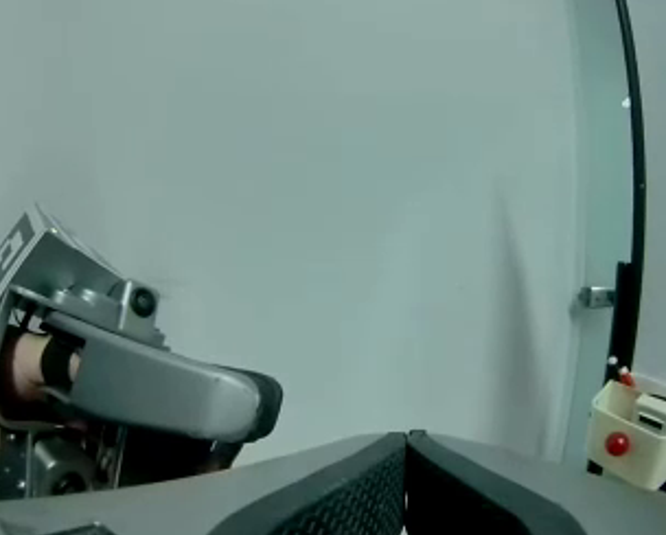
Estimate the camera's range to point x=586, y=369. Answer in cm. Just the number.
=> 90.6
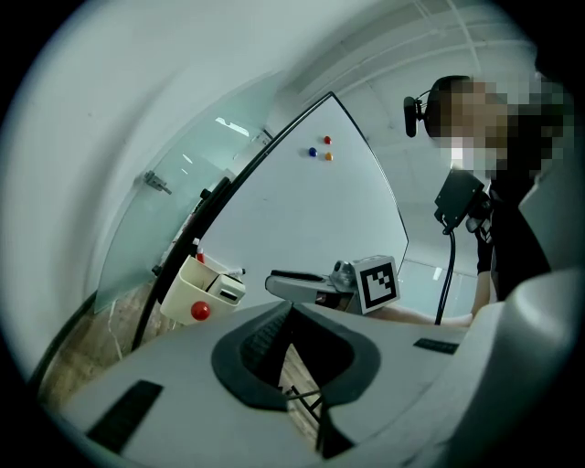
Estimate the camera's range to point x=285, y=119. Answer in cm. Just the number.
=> 172.1
